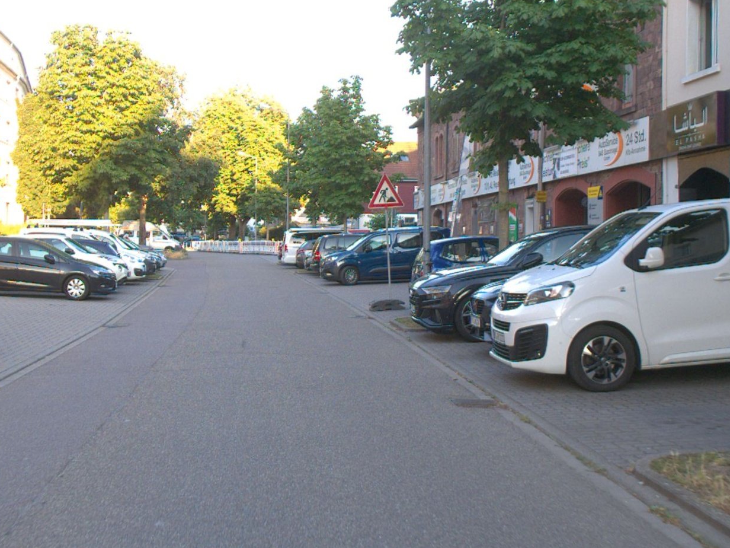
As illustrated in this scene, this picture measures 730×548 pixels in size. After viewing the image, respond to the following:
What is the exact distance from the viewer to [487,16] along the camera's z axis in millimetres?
18598

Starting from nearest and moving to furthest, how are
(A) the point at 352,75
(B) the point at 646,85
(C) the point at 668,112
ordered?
1. (C) the point at 668,112
2. (B) the point at 646,85
3. (A) the point at 352,75

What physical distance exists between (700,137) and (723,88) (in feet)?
3.49

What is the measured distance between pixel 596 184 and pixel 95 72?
19.8 meters

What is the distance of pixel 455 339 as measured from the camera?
15.2 m

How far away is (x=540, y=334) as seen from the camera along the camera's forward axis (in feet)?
33.5

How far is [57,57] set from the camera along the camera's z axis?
35.6 meters

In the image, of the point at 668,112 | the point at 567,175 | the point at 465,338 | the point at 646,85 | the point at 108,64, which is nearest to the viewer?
the point at 465,338

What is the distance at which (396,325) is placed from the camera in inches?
707

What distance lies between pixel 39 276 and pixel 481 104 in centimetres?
1291

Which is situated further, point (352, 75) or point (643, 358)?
point (352, 75)

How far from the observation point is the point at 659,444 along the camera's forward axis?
24.5 feet

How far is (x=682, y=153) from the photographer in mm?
21555

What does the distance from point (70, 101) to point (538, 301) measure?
29622 mm

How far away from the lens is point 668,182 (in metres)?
22.6

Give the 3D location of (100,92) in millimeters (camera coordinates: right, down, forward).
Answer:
(-10686, -6980, 37843)

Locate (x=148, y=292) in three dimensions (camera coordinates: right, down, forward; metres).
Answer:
(-6.36, 0.52, 27.79)

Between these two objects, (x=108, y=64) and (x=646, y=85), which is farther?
(x=108, y=64)

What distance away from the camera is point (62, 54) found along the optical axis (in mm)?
35520

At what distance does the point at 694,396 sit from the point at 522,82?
7538 millimetres

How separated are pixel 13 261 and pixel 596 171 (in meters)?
15.9

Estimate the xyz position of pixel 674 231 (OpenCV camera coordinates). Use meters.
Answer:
(3.72, -0.50, 11.82)

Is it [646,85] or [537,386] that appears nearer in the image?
[537,386]
